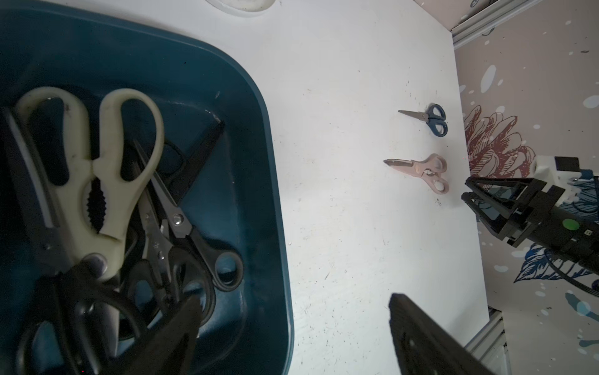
So is the dark teal storage box at [226, 97] left of the fingers, or right of them?
left
What is the depth gap between the gripper fingertips and the dark teal storage box at [226, 97], along the approach direction only?
approximately 13.0 cm
In image space from the wrist cam, does the gripper go up or down toward the dark teal storage box at [226, 97]?
up
